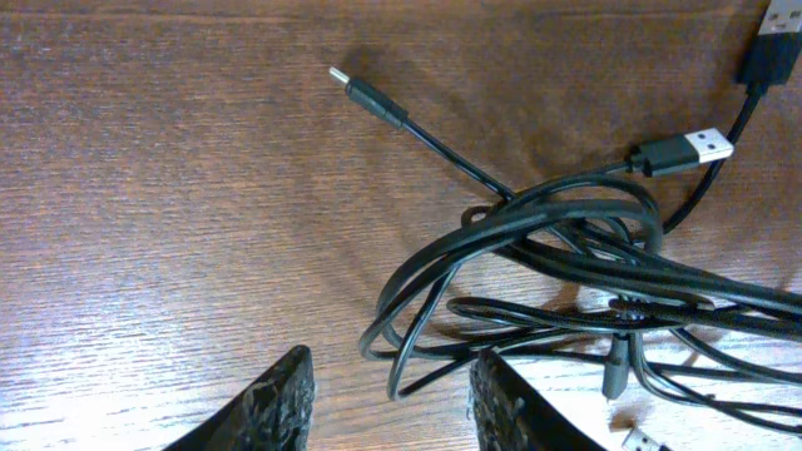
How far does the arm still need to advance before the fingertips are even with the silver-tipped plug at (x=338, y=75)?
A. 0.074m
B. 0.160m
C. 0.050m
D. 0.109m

A.

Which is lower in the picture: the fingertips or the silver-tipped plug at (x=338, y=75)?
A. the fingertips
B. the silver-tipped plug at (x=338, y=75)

A.

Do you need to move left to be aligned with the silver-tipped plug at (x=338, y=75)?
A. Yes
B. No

A.

